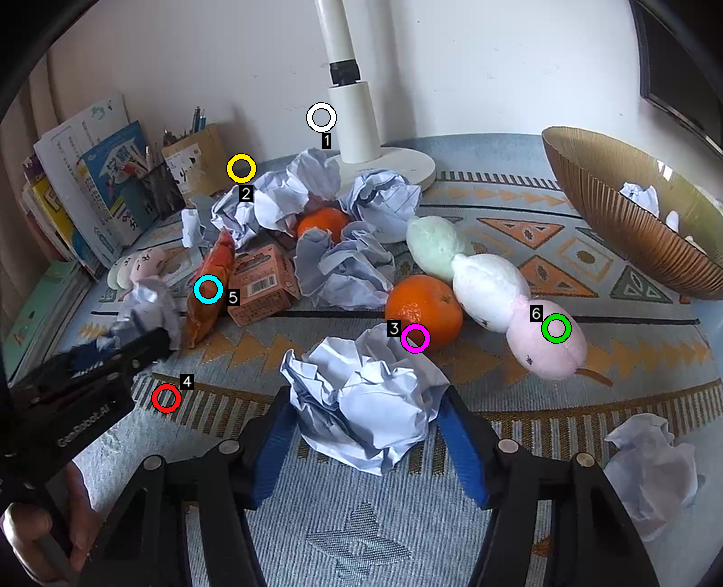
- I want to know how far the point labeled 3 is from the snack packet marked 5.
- approximately 13.0 cm
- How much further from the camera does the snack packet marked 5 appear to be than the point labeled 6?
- approximately 7.1 cm
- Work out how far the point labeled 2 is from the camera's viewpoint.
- approximately 39.3 cm
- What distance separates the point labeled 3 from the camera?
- approximately 12.8 cm
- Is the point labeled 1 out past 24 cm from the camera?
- yep
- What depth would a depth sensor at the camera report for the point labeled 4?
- approximately 15.2 cm
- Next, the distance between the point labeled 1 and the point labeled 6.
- approximately 39.5 cm
